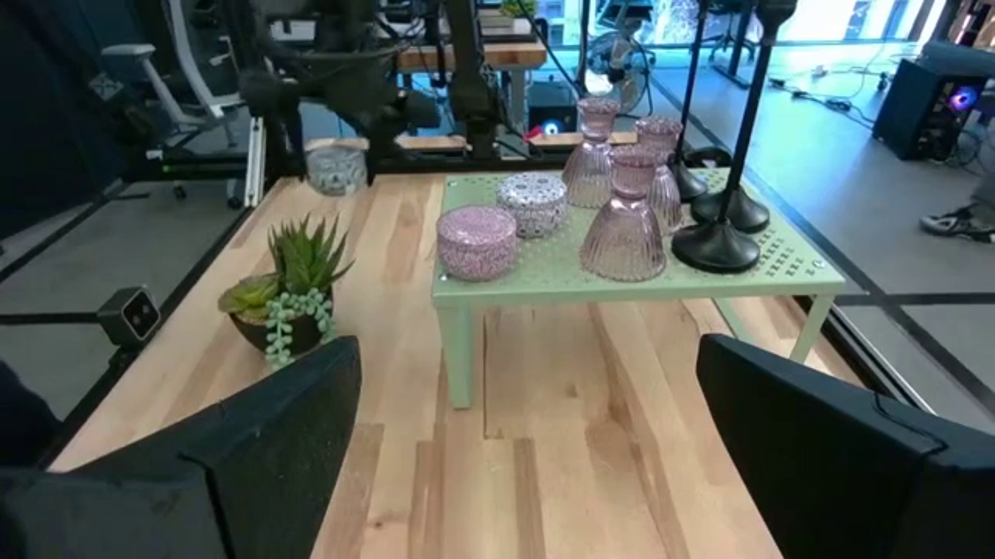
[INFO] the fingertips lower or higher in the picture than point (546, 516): Higher.
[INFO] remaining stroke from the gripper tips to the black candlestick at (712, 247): 288 mm.
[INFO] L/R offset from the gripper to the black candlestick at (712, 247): Right 163 mm.
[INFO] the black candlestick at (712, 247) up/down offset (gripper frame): Down 61 mm.
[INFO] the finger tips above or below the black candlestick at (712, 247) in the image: Below.
